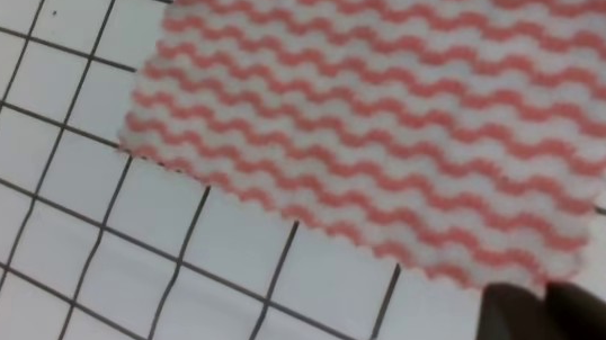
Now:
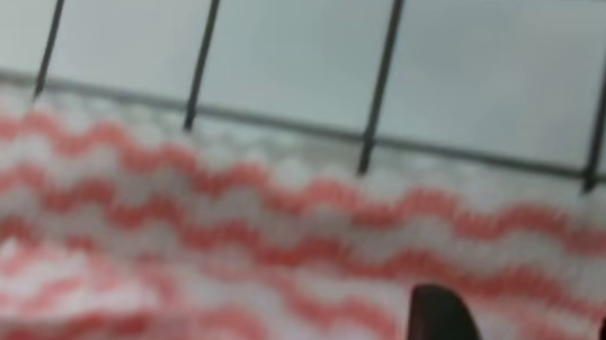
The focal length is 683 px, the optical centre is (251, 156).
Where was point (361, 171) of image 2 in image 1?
out of view
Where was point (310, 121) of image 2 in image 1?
out of view
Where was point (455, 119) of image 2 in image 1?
out of view
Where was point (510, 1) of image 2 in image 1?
out of view
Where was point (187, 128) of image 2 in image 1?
out of view
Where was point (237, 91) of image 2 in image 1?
out of view
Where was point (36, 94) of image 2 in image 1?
out of view
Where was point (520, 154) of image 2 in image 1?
out of view
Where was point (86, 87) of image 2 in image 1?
out of view
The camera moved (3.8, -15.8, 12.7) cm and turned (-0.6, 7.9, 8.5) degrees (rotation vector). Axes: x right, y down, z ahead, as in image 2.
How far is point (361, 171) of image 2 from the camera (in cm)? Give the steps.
In image 1: out of view, so can't triangulate
Estimated depth ≈ 16.5 cm
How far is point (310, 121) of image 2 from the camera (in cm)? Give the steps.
In image 1: out of view, so can't triangulate
Estimated depth ≈ 17.2 cm
